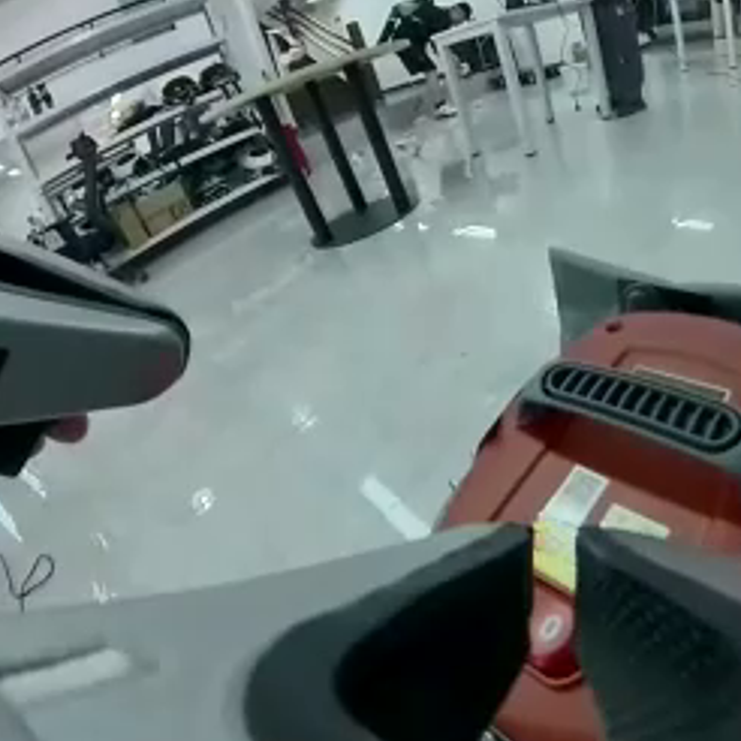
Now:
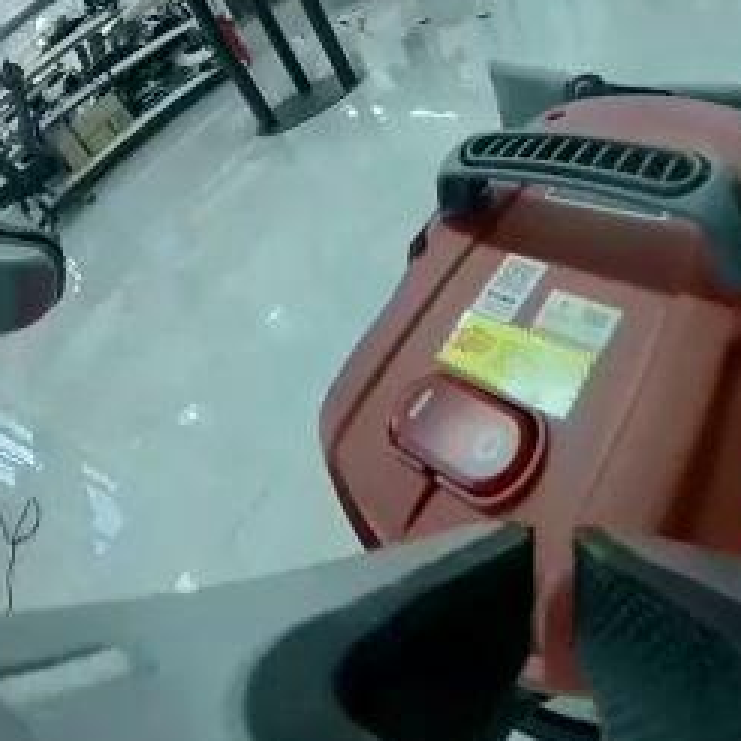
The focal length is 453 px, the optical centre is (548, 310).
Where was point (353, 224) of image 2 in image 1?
[397, 346]
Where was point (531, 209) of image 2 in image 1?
[595, 430]
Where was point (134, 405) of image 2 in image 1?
[161, 490]
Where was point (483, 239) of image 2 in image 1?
[553, 448]
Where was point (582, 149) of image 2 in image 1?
[643, 398]
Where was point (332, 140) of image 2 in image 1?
[384, 260]
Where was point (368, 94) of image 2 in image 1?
[418, 215]
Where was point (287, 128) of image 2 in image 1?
[342, 243]
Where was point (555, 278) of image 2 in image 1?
[615, 493]
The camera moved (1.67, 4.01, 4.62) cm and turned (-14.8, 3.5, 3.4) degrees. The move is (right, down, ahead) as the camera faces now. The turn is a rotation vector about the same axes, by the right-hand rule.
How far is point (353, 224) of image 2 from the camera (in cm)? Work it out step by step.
In image 1: (397, 346)
Lens distortion: too large to triangulate
Estimated depth ≈ 108.2 cm
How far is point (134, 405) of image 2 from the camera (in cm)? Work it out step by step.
In image 1: (161, 490)
Lens distortion: too large to triangulate
Estimated depth ≈ 86.7 cm
